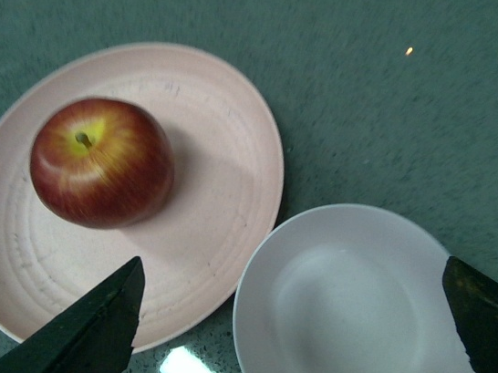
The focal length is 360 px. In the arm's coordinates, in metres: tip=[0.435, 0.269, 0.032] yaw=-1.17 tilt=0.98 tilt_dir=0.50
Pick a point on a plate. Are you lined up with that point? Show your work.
Plate: at (32, 262)
Where the gripper would land, going straight down: (299, 317)
Error right in the picture: about -0.180 m
Error up in the picture: about 0.034 m
Picture right, in the arm's axes = (cos(yaw), sin(yaw)) = (cos(-1.17), sin(-1.17)) = (0.390, -0.921)
Picture up, in the arm's axes = (-sin(yaw), cos(yaw)) = (0.921, 0.390)
Move = error right * picture right + error up * picture up = -0.180 * (0.390, -0.921) + 0.034 * (0.921, 0.390) = (-0.039, 0.179) m
Goal = tip + move = (0.435, 0.269) + (-0.039, 0.179) = (0.396, 0.448) m
Distance to move = sqrt((-0.039)^2 + 0.179^2) = 0.183 m
Lined up (within 0.02 m)? 0.183 >= 0.02, so no
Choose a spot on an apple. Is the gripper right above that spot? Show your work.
Apple: at (103, 167)
Where the gripper would land, going straight down: (299, 317)
Error right in the picture: about -0.098 m
Error up in the picture: about 0.068 m
Picture right, in the arm's axes = (cos(yaw), sin(yaw)) = (cos(-1.17), sin(-1.17)) = (0.390, -0.921)
Picture up, in the arm's axes = (-sin(yaw), cos(yaw)) = (0.921, 0.390)
Move = error right * picture right + error up * picture up = -0.098 * (0.390, -0.921) + 0.068 * (0.921, 0.390) = (0.024, 0.117) m
Goal = tip + move = (0.435, 0.269) + (0.024, 0.117) = (0.459, 0.386) m
Distance to move = sqrt(0.024^2 + 0.117^2) = 0.119 m
Lined up (within 0.02 m)? 0.119 >= 0.02, so no
